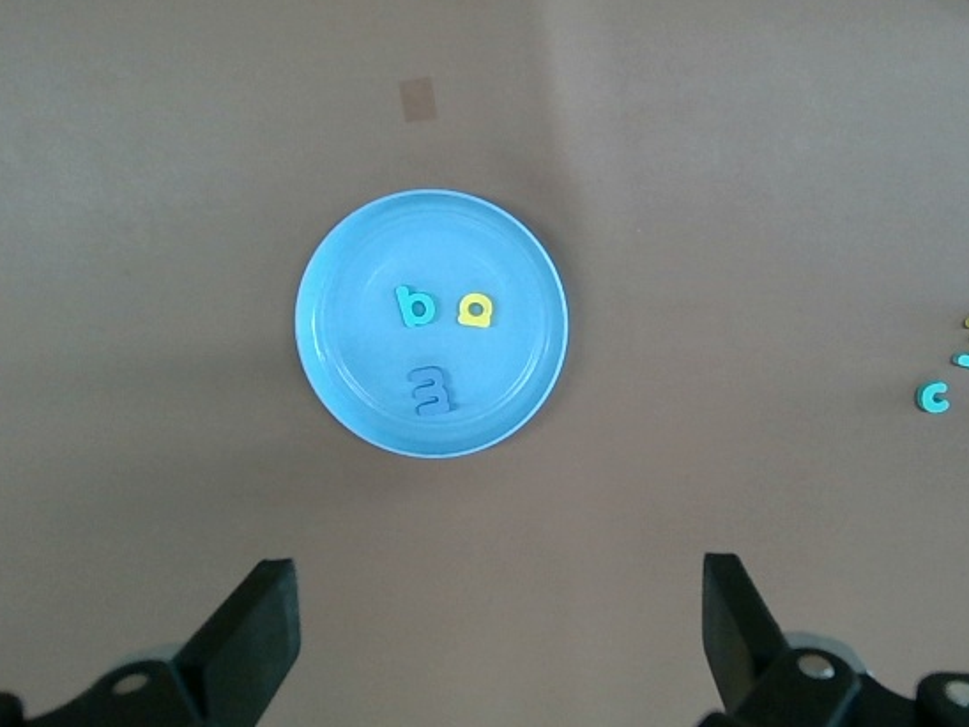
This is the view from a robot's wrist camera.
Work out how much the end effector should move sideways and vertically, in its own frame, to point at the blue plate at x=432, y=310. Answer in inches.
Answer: Left by 3.0 in and up by 1.2 in.
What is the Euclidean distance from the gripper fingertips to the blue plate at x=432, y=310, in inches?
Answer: 14.2 in.
